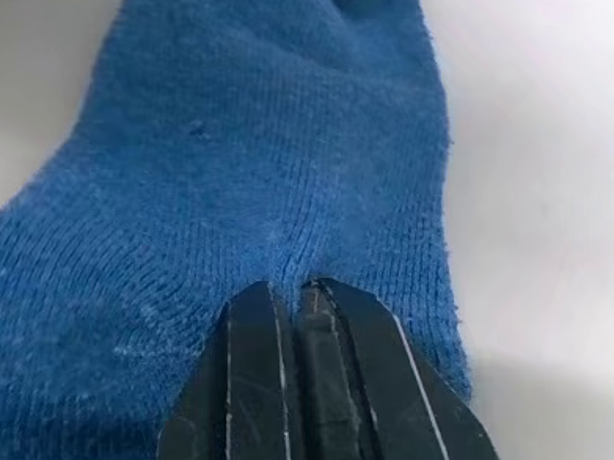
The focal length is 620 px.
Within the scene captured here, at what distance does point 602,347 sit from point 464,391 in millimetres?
35

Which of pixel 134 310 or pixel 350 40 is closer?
pixel 134 310

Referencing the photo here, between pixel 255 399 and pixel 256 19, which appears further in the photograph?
pixel 256 19

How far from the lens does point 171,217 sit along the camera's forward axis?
0.329 ft

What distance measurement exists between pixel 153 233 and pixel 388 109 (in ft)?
0.186

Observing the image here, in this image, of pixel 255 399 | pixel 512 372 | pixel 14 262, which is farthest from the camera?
pixel 512 372

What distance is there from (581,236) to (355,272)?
6.1 centimetres

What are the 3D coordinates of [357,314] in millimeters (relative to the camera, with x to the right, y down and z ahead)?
(6, 11, 79)

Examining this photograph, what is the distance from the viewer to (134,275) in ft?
0.301

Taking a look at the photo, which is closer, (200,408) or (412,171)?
(200,408)

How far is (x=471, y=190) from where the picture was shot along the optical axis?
13.4cm

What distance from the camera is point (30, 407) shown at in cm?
7.4

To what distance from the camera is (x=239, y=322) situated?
7.8 cm

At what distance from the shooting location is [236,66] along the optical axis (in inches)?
4.71

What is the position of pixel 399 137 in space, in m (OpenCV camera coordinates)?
(0.018, -0.018, 0.125)

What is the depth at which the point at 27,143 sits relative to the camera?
10.9 centimetres

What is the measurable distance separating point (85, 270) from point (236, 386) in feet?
0.120

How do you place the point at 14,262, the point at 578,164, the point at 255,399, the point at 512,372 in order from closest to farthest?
1. the point at 255,399
2. the point at 14,262
3. the point at 512,372
4. the point at 578,164

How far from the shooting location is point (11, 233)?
0.088m

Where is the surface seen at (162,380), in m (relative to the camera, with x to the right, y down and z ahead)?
(-0.020, 0.021, 0.084)

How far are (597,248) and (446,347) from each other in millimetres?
52

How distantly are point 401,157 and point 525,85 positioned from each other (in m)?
0.062

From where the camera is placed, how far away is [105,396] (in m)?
0.079
